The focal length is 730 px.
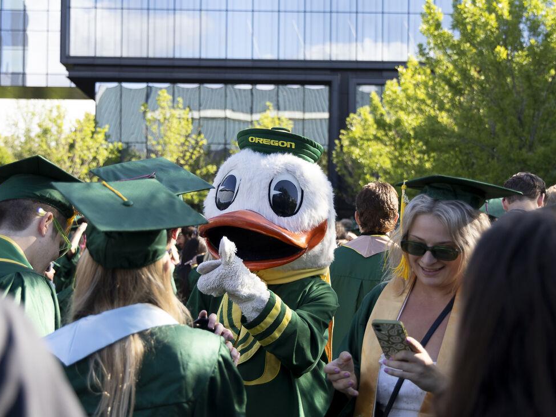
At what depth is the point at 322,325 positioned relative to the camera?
3665 millimetres

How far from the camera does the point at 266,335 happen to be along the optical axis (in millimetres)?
3340

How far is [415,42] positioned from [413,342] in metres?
31.9

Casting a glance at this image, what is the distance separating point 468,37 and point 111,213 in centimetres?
1312

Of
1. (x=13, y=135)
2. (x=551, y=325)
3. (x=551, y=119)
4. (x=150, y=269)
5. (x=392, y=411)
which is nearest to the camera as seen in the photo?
(x=551, y=325)

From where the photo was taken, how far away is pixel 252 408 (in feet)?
11.7

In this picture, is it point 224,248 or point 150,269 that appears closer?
point 150,269

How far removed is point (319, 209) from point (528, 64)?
10.8m

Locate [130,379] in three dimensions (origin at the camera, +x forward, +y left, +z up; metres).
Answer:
(2.24, 0.45, -0.52)

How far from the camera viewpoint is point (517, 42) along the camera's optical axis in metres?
13.7

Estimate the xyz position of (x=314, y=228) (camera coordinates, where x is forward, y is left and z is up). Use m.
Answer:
(4.01, -0.20, -0.11)

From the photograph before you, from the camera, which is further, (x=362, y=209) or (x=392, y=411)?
(x=362, y=209)

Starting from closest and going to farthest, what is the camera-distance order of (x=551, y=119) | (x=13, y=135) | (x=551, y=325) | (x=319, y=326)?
(x=551, y=325) → (x=319, y=326) → (x=551, y=119) → (x=13, y=135)

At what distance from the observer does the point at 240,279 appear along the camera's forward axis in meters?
3.30

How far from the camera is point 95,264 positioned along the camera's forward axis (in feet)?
8.12

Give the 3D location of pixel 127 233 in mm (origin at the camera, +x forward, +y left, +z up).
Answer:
(2422, 496, -83)

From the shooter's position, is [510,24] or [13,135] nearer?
[510,24]

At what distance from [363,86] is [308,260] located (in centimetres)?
3038

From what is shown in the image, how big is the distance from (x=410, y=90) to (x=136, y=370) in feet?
54.7

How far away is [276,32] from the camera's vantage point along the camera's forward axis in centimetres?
3391

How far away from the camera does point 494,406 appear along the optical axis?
1.43m

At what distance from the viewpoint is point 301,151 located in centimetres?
418

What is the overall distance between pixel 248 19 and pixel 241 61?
2.15 metres
